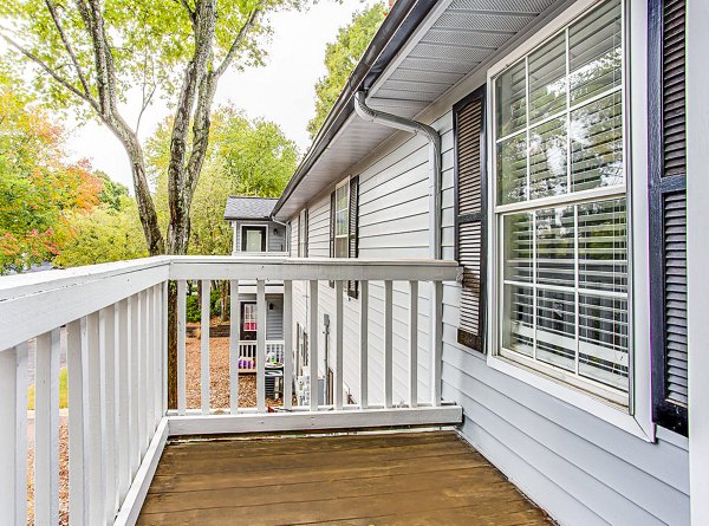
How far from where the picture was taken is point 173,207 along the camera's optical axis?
6957mm

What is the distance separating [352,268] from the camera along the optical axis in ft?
9.15

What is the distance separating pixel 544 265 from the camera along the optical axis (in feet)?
6.79

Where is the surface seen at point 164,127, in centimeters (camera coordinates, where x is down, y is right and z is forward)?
(-798, -1114, 2677)

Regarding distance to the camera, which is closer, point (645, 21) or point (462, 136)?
point (645, 21)

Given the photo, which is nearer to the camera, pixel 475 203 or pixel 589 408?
pixel 589 408

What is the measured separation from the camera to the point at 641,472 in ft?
4.90

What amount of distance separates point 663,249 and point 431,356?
1894 mm

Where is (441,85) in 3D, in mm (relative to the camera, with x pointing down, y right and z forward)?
(-1202, 589, 3090)

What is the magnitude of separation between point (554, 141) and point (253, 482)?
6.87 ft

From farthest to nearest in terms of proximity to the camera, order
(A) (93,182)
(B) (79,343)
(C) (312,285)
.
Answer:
1. (A) (93,182)
2. (C) (312,285)
3. (B) (79,343)

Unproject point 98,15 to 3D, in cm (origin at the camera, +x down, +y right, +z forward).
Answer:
(-338, -350, 623)

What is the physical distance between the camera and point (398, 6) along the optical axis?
2.15 m

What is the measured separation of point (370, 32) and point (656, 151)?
71.1ft

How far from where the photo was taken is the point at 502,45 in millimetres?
2396

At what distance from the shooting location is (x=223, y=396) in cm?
1254

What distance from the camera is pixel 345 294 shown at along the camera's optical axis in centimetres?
727

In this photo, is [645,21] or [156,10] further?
[156,10]

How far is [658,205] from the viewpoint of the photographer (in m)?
1.37

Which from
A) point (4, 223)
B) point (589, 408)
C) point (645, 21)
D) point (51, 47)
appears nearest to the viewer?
point (645, 21)

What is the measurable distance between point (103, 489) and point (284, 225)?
17.2m

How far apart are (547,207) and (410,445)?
59.1 inches

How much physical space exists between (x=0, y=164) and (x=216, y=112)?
20.1 meters
